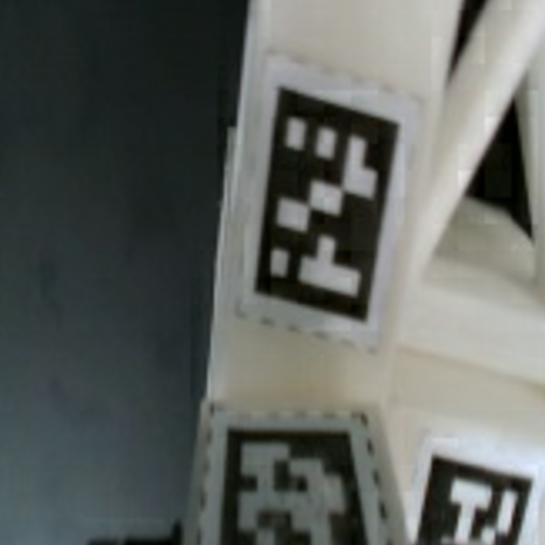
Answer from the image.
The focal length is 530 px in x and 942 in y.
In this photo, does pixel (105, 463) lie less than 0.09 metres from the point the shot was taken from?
no
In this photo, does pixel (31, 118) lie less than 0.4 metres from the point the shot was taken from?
yes
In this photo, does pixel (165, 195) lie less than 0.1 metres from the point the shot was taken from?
no
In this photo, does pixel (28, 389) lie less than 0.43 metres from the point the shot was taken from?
yes
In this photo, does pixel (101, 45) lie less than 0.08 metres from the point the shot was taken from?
no
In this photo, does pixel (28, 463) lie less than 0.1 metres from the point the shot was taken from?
no
